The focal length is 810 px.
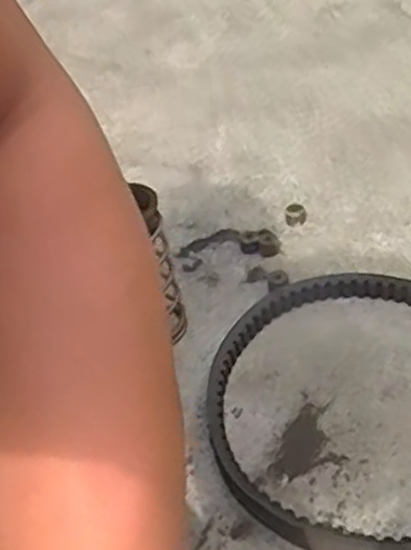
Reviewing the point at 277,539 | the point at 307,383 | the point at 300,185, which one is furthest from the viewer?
the point at 300,185

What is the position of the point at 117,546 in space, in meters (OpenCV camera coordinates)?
(-0.027, 0.084, 0.250)

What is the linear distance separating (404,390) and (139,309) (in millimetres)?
316

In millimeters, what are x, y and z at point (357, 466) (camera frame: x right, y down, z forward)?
(96, 122, 504)

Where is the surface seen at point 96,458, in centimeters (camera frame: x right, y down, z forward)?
(-3.5, 5.9, 26.1)

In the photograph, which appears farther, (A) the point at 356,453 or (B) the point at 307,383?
(B) the point at 307,383

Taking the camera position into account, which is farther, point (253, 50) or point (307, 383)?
point (253, 50)

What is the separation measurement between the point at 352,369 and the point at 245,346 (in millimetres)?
89

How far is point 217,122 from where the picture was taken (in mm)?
882

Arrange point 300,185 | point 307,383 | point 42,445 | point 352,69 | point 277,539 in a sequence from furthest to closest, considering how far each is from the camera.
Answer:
point 352,69
point 300,185
point 307,383
point 277,539
point 42,445

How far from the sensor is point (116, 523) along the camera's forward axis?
0.830 ft

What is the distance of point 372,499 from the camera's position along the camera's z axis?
0.484 meters

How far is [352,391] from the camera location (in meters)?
0.551

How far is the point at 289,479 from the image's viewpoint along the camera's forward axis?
1.653 feet

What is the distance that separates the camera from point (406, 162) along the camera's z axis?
0.766 m

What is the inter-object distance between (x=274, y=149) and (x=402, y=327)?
287 millimetres

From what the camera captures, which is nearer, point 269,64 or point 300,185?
point 300,185

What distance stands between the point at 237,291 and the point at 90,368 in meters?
0.396

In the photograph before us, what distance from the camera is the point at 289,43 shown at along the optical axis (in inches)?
39.58

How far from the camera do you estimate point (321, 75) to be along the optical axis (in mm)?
922

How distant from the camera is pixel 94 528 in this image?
25.1cm

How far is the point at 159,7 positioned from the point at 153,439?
38.05 inches

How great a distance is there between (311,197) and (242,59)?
12.02 inches
